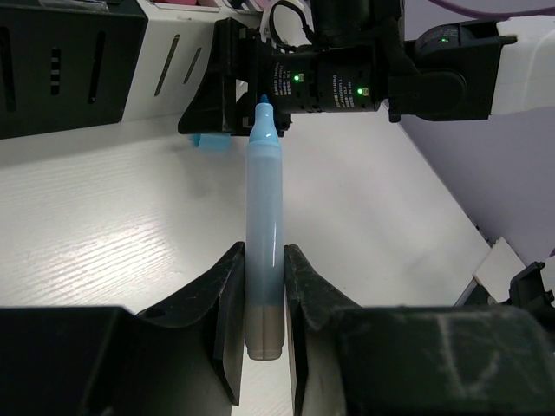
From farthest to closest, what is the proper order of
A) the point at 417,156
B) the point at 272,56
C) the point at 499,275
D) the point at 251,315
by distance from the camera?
the point at 417,156, the point at 499,275, the point at 272,56, the point at 251,315

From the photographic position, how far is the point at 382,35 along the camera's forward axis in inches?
9.67

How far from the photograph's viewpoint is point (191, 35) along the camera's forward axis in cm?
30.6

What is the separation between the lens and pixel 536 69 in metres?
0.23

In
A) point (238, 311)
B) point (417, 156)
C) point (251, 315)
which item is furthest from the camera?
point (417, 156)

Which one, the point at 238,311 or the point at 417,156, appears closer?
the point at 238,311

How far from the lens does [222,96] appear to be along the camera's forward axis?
30.8cm

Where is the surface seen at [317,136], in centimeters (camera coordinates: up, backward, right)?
(11.8, -52.7, 5.8)

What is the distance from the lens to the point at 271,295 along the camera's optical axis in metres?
0.12

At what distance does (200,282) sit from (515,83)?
26.2cm

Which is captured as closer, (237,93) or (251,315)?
(251,315)

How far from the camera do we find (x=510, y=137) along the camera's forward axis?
2.046 ft

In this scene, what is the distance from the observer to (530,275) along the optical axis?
410 millimetres

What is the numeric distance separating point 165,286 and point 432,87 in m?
0.27

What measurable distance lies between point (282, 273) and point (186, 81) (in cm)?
31.4

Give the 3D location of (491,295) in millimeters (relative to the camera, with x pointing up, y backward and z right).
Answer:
(-137, -558, 351)

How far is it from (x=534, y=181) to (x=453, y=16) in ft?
1.12

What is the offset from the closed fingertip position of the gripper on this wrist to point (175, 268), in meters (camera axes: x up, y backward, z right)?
(-0.034, -0.160, -0.090)

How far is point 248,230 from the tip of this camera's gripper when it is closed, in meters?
0.03

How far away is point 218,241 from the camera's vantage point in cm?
34.6

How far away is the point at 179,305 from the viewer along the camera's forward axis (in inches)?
3.16

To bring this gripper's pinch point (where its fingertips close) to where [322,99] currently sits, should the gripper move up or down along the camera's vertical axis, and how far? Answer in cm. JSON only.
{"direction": "up", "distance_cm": 11.6}

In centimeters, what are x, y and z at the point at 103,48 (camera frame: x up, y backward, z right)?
(13.0, -26.7, -14.0)

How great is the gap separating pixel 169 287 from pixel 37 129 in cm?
18.2

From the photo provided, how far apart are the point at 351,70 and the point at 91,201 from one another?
25.0cm

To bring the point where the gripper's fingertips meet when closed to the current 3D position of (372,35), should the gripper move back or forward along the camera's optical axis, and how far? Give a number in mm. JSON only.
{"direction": "forward", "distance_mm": 100}

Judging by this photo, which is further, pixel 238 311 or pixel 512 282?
pixel 512 282
